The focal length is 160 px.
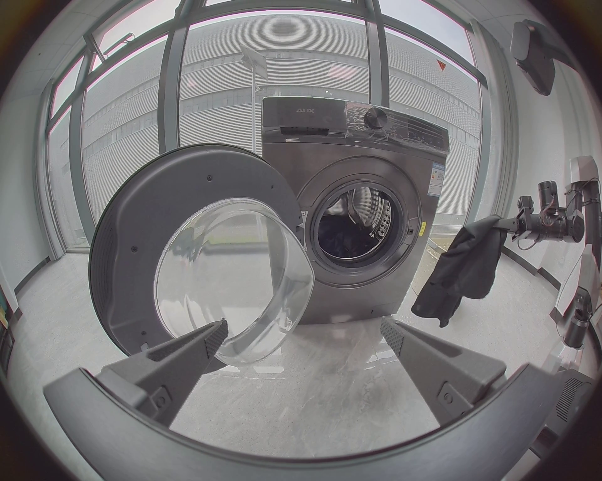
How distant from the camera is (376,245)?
62.2cm

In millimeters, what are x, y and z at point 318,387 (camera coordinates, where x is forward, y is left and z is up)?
(448, -62, -518)

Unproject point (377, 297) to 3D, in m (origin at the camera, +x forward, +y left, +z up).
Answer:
(0.636, -0.327, -0.245)

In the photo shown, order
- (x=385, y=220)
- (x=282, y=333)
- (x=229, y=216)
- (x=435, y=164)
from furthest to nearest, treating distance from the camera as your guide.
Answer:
(x=385, y=220), (x=435, y=164), (x=282, y=333), (x=229, y=216)

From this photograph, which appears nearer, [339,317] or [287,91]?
[339,317]

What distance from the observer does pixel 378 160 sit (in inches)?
15.86

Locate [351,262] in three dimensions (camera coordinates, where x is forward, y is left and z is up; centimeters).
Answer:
(61.8, -19.5, -8.6)

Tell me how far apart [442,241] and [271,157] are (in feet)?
3.489

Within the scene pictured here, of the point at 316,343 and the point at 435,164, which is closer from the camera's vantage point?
the point at 435,164

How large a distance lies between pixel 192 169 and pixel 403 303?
1047 millimetres

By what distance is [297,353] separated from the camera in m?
0.574

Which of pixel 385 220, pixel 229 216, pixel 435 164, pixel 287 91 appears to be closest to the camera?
pixel 229 216

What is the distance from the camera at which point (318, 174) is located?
0.419m

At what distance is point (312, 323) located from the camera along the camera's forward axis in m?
0.686

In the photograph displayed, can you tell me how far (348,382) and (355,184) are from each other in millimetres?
674

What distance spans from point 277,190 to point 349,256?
1.476ft

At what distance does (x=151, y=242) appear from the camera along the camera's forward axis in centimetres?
14.9

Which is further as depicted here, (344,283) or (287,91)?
(287,91)

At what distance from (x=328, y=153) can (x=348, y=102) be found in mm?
151

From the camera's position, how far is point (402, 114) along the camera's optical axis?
34.1 centimetres

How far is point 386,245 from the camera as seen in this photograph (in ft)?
1.853

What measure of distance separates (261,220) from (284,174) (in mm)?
191

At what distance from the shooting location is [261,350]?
27.1 centimetres
